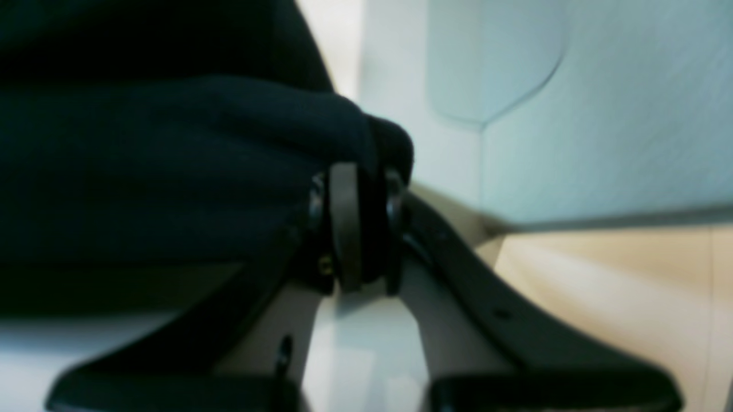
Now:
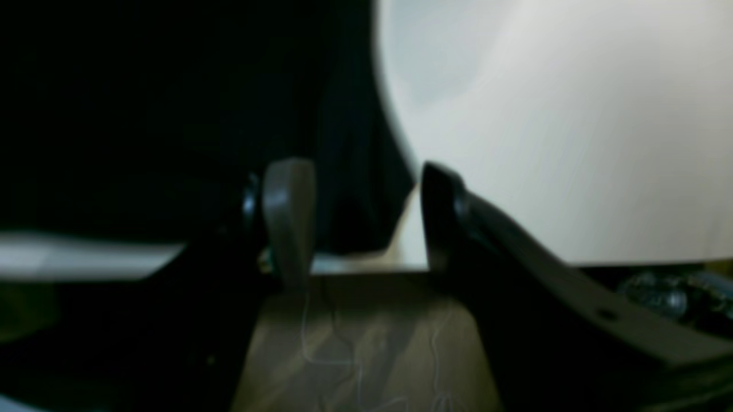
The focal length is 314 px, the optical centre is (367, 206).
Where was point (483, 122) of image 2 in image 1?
out of view
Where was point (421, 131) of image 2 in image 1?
out of view
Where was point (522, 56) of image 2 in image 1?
out of view
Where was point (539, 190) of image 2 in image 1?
out of view
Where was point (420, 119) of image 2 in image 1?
out of view
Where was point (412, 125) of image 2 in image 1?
out of view
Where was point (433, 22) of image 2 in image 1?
out of view
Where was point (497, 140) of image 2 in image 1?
out of view
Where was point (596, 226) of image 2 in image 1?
out of view
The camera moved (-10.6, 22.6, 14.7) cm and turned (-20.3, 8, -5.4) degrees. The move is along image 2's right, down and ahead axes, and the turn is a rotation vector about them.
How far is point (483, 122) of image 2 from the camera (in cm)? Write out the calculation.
Match in image 1: out of view, so can't triangulate
Estimated depth ~ 18.7 cm
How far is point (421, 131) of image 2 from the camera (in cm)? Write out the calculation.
Match in image 1: out of view, so can't triangulate
Estimated depth ~ 17.8 cm
